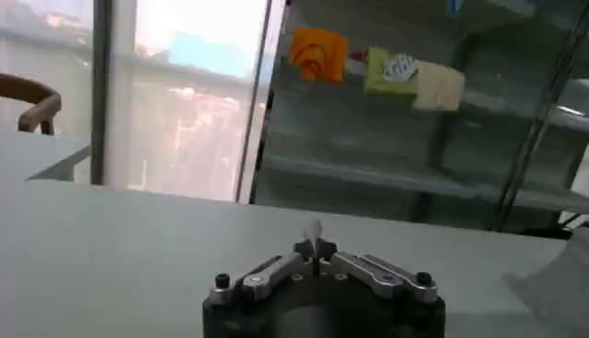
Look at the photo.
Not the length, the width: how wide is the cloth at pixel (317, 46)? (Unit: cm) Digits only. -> 18.0
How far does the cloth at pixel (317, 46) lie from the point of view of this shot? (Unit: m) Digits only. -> 0.935
